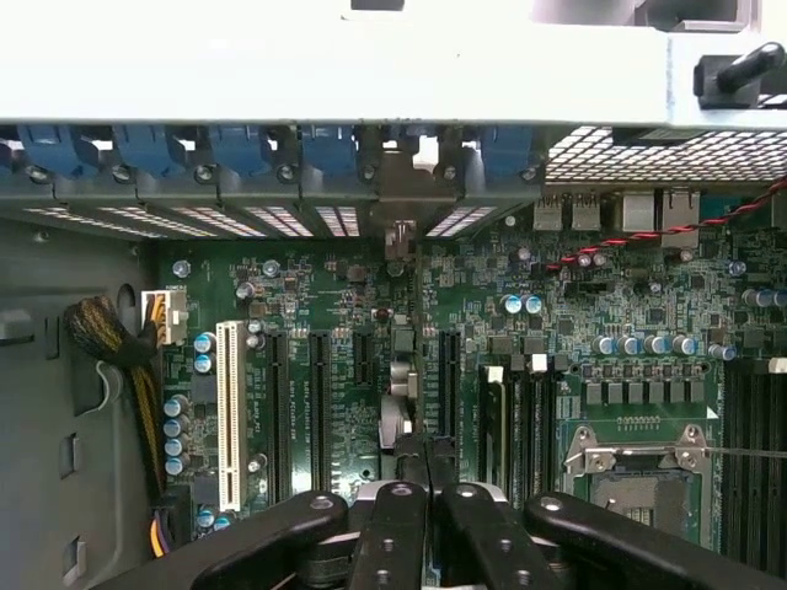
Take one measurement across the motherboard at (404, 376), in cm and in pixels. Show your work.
True span ~ 28.2 cm
Endpoints: (163, 370), (742, 385)
Span in the image = sqrt((742 - 163)**2 + (385 - 370)**2) = 579 px
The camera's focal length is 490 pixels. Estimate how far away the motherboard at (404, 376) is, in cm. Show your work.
Depth = focal length * true span / span in the image = 490 * 28.2 / 579 = 23.9 cm
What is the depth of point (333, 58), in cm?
7.9
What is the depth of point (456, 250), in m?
0.23
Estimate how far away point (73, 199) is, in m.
0.12
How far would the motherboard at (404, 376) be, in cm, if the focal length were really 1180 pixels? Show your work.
Depth = focal length * true span / span in the image = 1180 * 28.2 / 579 = 57.5 cm
